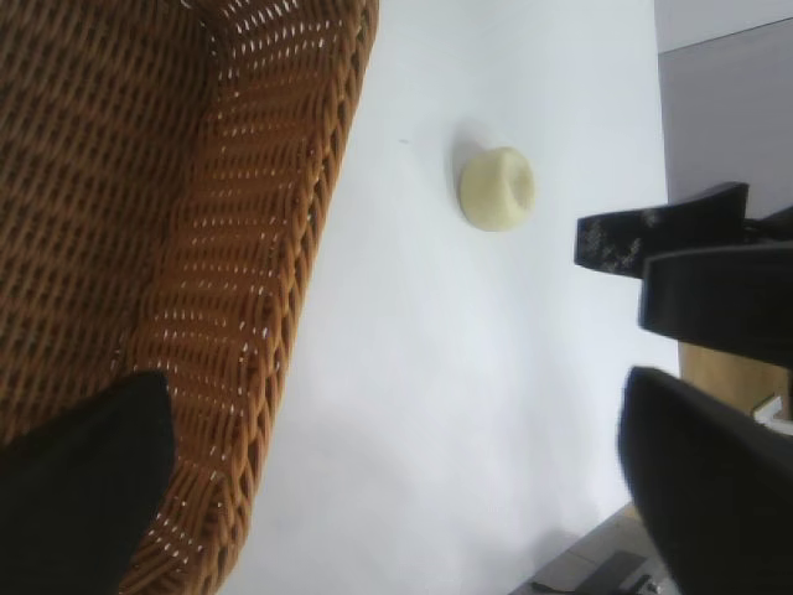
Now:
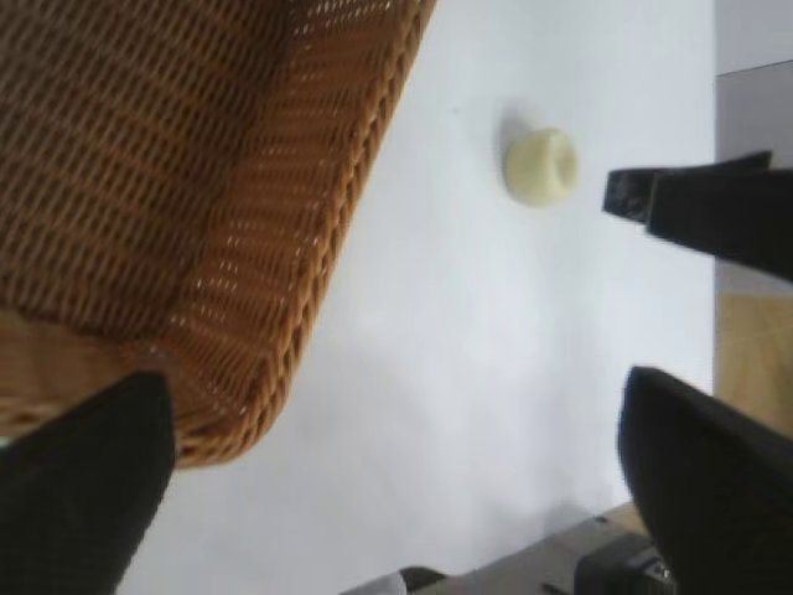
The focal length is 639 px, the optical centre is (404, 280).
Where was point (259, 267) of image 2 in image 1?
[203, 365]
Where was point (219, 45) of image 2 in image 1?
[131, 105]
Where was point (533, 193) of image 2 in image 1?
[491, 219]
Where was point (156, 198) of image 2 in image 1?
[72, 294]
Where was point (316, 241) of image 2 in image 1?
[265, 332]
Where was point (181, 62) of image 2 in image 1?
[86, 131]
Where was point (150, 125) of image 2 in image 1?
[59, 212]
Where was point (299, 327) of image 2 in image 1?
[255, 441]
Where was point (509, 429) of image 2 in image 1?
[490, 468]
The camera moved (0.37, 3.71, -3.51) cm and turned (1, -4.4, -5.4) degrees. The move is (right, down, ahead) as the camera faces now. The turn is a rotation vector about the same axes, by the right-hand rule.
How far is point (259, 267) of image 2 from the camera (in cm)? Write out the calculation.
In image 1: (203, 365)
Lens distortion: small
With the camera's turn undone = (203, 365) rotated by (-1, 4.4, 5.4) degrees = (248, 358)
Parallax in y = 358 - 267 = 91 px
Pixels from centre = 358 - 280 = 78 px
Depth = (focal length · move down - pixels from centre · move ahead) / parallax = (639 · 3.71 - 78 · (-3.51)) / 91 = (2370.69 - (-273.78)) / 91 = 2644.47 / 91 = 29.1 cm
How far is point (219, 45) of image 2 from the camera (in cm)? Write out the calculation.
In image 1: (131, 105)
Lens distortion: small
With the camera's turn undone = (131, 105) rotated by (-1, 4.4, 5.4) degrees = (205, 100)
Parallax in y = 100 - 45 = 55 px
Pixels from centre = 100 - 280 = -180 px
Depth = (focal length · move down - pixels from centre · move ahead) / parallax = (639 · 3.71 - (-180) · (-3.51)) / 55 = (2370.69 - 631.8) / 55 = 1738.89 / 55 = 31.6 cm
